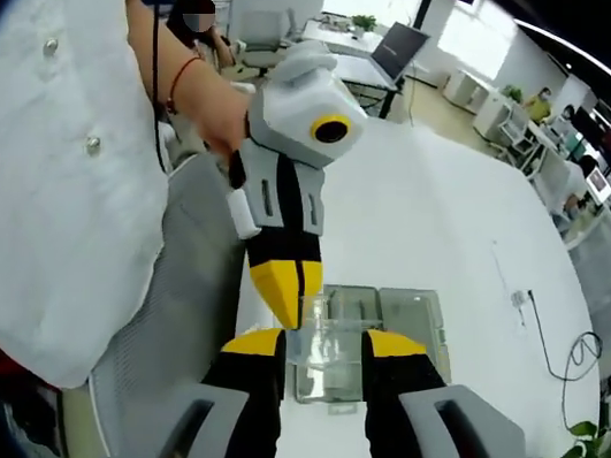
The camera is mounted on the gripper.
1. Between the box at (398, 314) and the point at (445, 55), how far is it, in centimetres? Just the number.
537.9
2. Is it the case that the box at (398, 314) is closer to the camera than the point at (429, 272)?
yes
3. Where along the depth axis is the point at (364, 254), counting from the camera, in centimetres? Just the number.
42.6
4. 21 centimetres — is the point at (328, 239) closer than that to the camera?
no
